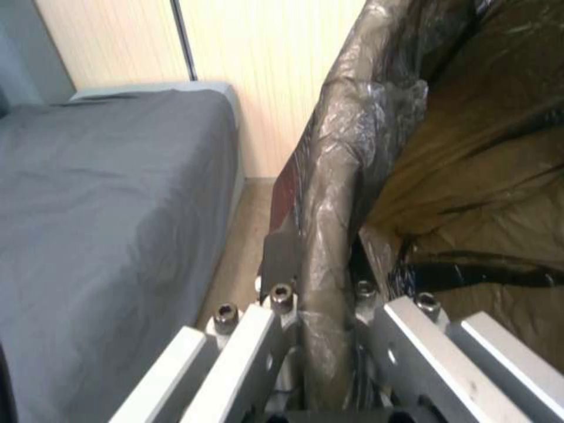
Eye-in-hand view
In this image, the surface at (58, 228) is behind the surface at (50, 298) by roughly 3.7in.
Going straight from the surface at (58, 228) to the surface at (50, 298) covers 5.3in.
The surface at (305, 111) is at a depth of 34.0in.
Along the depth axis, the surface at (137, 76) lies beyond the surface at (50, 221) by 15.6in.
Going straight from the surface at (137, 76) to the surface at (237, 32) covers 14.0in.
